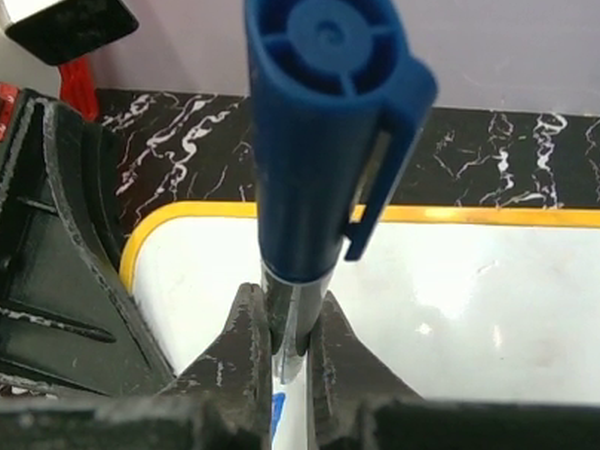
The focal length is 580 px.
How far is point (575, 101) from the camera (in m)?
0.543
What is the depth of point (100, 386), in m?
0.205
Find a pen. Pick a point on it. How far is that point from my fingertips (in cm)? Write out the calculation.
Where the fingertips would meet: at (294, 306), depth ≈ 14.9 cm
Pen: at (340, 91), depth ≈ 4.9 cm
Ahead = object depth - fingertip depth = 4.9 - 14.9 = -10.0 cm
Right of the fingertips ≈ 0.5 cm
Down from the fingertips ≈ -3.1 cm
Distance = sqrt(ahead^2 + right^2 + down^2) = sqrt((-10.0)^2 + 0.5^2 + (-3.1)^2) = 10.5 cm
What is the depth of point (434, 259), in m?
0.193
